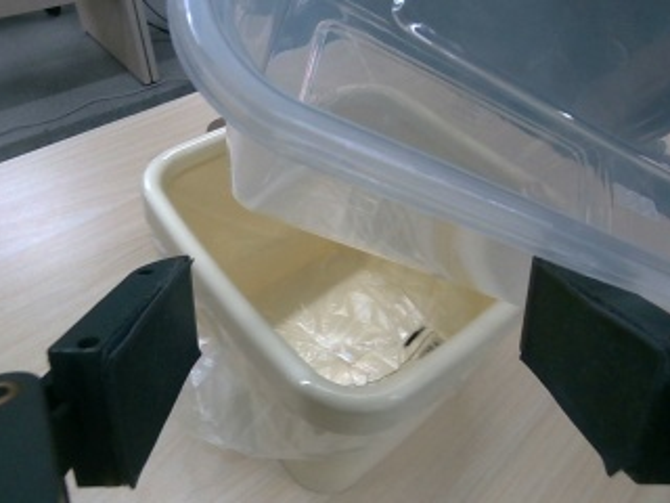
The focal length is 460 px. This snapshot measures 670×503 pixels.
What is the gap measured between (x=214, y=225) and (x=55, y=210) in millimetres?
210

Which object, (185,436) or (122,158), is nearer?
(185,436)

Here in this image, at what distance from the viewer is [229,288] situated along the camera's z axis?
0.164 m

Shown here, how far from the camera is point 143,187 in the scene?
0.197 m

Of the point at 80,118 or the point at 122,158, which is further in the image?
the point at 80,118

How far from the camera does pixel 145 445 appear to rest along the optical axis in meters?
0.075

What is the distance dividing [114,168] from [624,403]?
446 millimetres

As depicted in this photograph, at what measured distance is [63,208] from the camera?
384 mm

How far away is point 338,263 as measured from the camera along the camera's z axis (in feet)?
1.191

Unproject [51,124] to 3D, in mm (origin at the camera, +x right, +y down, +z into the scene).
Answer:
(-958, -428, 1508)

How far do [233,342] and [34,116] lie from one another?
1757 millimetres

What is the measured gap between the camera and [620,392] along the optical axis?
0.217 feet

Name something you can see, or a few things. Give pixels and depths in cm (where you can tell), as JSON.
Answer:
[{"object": "cream bin", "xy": [229, 263]}, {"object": "thin plastic liner", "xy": [354, 319], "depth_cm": 33.2}]

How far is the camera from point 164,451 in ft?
0.872

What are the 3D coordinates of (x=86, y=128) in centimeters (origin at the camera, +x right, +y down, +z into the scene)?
(-83.5, -41.2, 150.6)

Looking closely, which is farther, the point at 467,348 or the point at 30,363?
the point at 30,363

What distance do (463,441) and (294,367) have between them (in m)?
0.189

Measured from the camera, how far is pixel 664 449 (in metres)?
0.061
